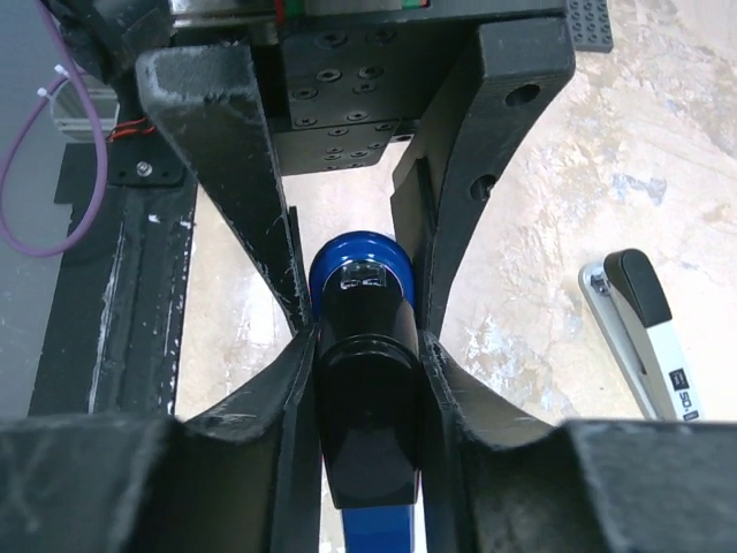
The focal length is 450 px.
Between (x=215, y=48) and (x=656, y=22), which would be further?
(x=656, y=22)

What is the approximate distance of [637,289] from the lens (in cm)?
35.5

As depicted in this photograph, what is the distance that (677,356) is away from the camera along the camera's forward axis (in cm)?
35.2

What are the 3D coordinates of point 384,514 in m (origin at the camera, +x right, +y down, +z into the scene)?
(0.002, 0.069, 0.135)

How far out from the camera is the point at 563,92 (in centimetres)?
48.6

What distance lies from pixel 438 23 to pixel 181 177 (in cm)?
39.3

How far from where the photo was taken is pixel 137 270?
0.399 m

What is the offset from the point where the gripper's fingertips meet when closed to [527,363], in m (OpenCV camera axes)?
(0.131, 0.051, 0.241)

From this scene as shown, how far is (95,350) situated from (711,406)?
20.60 inches

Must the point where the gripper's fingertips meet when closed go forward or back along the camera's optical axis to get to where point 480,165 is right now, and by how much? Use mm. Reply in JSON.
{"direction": "back", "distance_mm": 30}

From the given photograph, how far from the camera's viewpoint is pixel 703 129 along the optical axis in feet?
1.566

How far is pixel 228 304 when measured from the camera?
397 millimetres

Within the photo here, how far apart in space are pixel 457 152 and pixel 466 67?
2.1cm

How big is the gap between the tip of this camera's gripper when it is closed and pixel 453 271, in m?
0.034

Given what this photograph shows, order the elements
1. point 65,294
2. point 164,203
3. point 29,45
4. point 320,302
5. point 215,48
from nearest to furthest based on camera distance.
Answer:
point 215,48 → point 320,302 → point 65,294 → point 164,203 → point 29,45

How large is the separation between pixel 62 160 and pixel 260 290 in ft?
0.770

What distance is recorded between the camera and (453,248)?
0.142 metres

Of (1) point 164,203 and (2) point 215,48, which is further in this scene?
(1) point 164,203

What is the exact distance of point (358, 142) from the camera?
14.9 centimetres

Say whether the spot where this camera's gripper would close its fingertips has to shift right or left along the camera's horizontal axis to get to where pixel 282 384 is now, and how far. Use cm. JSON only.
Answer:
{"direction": "left", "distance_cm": 1.8}

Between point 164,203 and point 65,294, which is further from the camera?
point 164,203

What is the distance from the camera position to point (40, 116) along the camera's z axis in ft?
1.455

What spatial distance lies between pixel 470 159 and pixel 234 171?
0.059 m

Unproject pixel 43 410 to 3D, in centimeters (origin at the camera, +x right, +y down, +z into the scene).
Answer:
(-26.5, 10.1, 35.4)

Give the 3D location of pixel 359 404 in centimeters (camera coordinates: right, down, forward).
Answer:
(-0.4, 2.9, 11.0)

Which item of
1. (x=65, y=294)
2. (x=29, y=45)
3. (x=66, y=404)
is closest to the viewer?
(x=66, y=404)

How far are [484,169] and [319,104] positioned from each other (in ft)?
0.154
